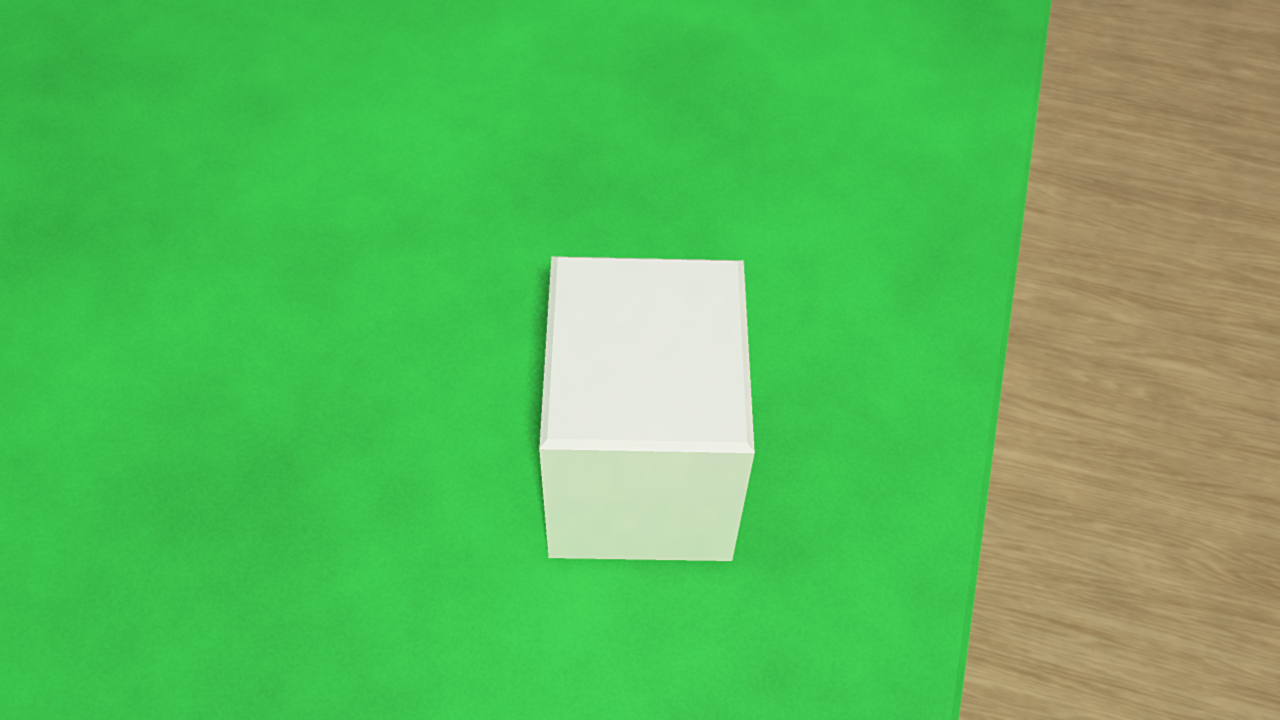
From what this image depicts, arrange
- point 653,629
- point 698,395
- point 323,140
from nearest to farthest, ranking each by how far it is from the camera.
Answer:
1. point 698,395
2. point 653,629
3. point 323,140

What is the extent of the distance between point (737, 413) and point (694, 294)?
0.029m

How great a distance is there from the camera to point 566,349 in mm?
233

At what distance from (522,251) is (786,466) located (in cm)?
9.1

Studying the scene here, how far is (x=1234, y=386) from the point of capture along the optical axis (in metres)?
1.150

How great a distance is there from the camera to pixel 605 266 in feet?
0.803

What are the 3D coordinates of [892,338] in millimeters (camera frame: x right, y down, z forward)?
(63, -5, 298)

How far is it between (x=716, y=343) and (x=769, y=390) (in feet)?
0.187

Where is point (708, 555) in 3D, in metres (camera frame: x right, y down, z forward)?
(0.015, 0.042, 0.258)

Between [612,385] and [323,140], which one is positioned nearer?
[612,385]

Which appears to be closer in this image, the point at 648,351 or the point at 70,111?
the point at 648,351

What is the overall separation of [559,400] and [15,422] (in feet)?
0.460

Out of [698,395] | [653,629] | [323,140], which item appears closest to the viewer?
[698,395]

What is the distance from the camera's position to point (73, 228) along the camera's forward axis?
311 millimetres

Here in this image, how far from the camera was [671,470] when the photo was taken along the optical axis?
22.7 cm

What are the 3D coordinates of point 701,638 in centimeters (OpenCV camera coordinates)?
(1.3, 5.9, 25.1)

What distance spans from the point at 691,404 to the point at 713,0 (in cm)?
18.9

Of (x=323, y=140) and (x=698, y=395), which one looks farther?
(x=323, y=140)

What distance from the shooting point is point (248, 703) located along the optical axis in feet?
0.791

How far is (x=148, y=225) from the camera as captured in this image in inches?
12.30

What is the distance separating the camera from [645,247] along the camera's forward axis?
0.313 m

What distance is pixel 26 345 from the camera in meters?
0.290

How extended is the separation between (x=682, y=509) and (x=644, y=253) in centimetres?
9.2
